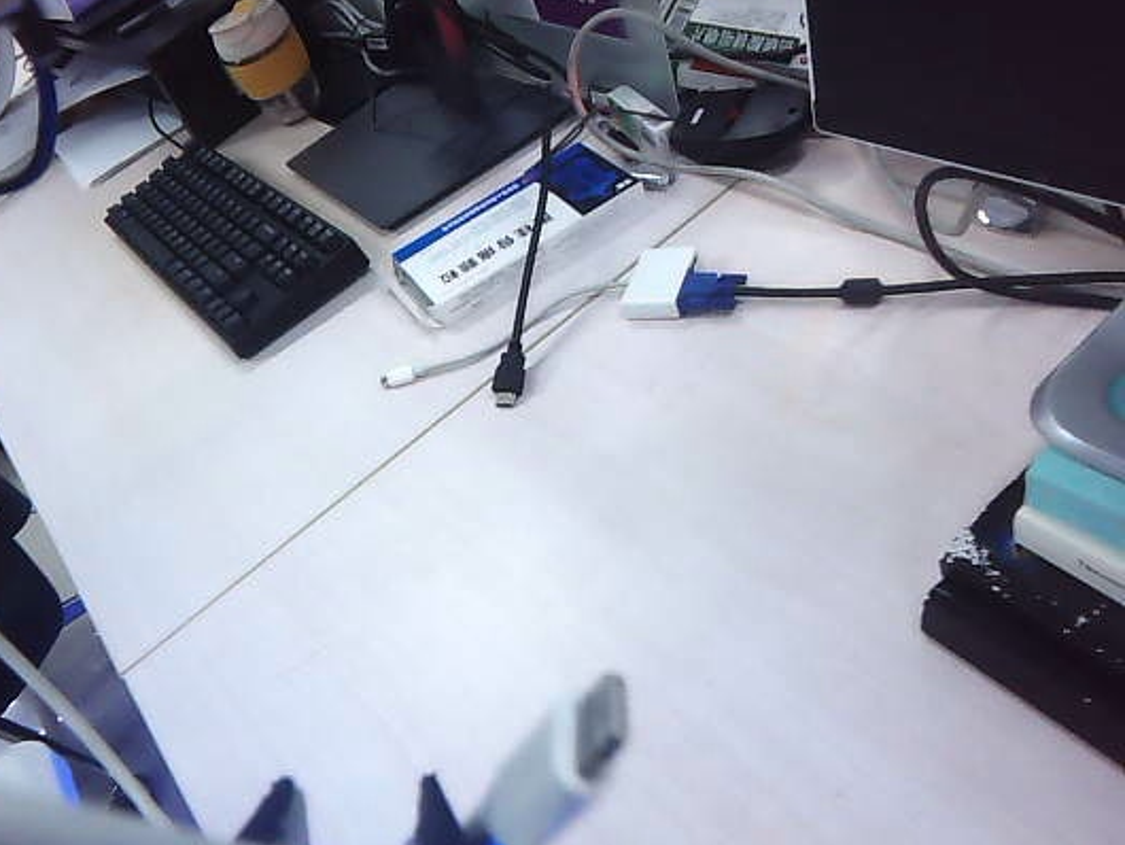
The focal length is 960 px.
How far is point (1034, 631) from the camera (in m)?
0.396
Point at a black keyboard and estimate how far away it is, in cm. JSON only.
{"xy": [236, 238], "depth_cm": 87.4}
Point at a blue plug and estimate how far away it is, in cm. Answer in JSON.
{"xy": [705, 291], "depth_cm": 63.7}
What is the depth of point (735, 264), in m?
0.667
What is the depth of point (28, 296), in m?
1.022
